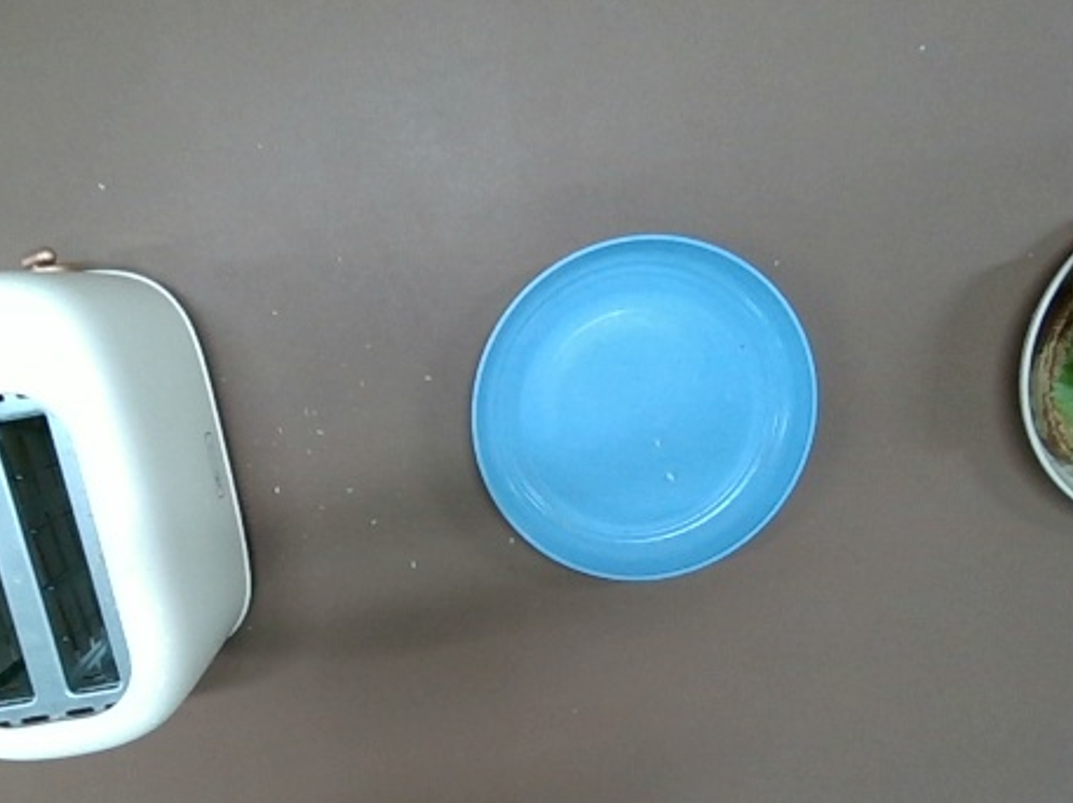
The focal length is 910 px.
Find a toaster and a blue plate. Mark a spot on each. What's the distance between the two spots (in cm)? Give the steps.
Toaster: pixel (27, 426), depth ≈ 42.0 cm
Blue plate: pixel (646, 379), depth ≈ 53.6 cm
Difference across the image ≈ 31.7 cm
Depth difference = 53.6 − 42.0 = 11.6 cm
Total distance = √(difference across the image² + depth difference²) = √(31.7² + 11.6²) = 33.8 cm
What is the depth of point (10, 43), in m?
0.498
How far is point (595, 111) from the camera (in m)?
0.505
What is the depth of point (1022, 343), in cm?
53.4
